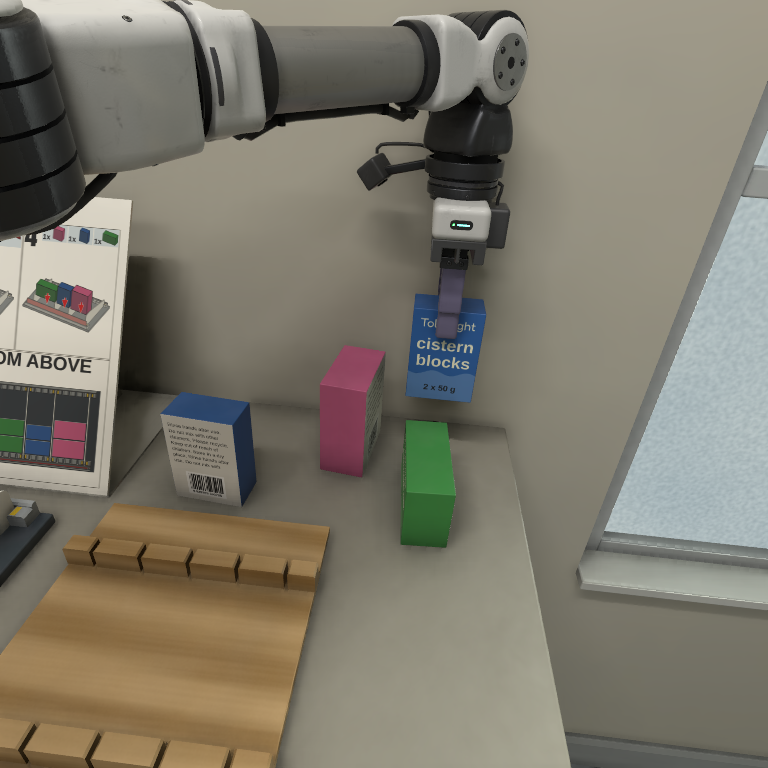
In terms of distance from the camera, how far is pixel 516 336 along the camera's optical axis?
60.9 centimetres

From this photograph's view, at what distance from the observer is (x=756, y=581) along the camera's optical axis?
798 mm

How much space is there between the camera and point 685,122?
0.48 metres

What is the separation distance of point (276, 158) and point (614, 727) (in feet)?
3.95

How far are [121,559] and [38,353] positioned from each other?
0.778ft

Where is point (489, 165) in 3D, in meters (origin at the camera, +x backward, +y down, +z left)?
(-0.425, -0.182, -0.088)

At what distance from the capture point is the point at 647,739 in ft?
3.43

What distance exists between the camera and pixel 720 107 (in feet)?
1.55

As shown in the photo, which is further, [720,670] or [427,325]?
[720,670]

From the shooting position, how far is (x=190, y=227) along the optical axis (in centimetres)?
57.5

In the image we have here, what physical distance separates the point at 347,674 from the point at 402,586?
0.09 metres

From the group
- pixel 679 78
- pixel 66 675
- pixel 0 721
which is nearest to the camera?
pixel 0 721

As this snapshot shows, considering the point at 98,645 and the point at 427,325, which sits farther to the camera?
the point at 427,325

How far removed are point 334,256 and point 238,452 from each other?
9.53 inches

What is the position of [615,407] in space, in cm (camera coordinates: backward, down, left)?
(-64.8, 3.0, -29.4)

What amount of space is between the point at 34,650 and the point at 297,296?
41.0cm

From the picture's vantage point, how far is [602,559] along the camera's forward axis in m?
0.82

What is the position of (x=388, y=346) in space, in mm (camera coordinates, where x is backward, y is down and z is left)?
(-631, -46, -6)

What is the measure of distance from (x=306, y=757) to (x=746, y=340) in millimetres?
672

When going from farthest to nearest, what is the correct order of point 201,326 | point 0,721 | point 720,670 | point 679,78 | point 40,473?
point 720,670
point 201,326
point 40,473
point 679,78
point 0,721

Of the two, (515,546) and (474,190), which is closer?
(474,190)

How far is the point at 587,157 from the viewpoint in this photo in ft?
1.65

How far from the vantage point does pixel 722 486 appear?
77.2 cm
